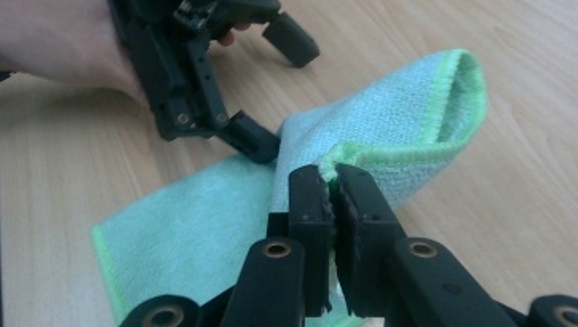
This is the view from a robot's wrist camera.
* **Euclidean the spot at pixel (195, 77)–the spot at pixel (344, 83) (inches):** 5
* **viewer distance to the spot at pixel (235, 63) (inches):** 11
* **the spot at pixel (510, 123) depth from viewpoint (inches):** 9
* **the spot at pixel (195, 77) camera depth (inches):** 7
* **direct distance the spot at pixel (510, 123)–the spot at pixel (163, 90) (inches):** 9
* **depth to the spot at pixel (344, 83) (inches):** 10
